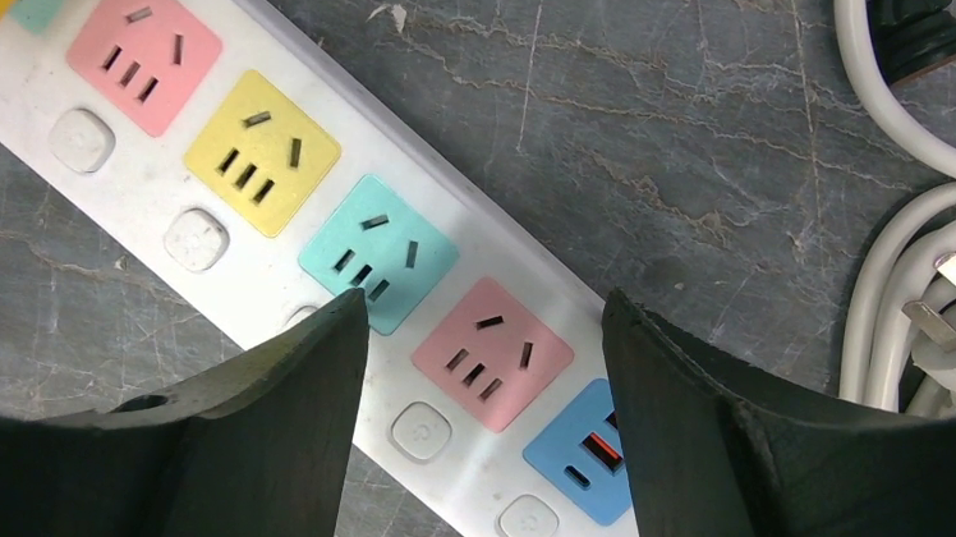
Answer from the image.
Along the approach direction, how far must the gripper still advance to reach the aqua socket in cm? Tell me briefly. About 1.0cm.
am i left of the aqua socket
Return a boolean. false
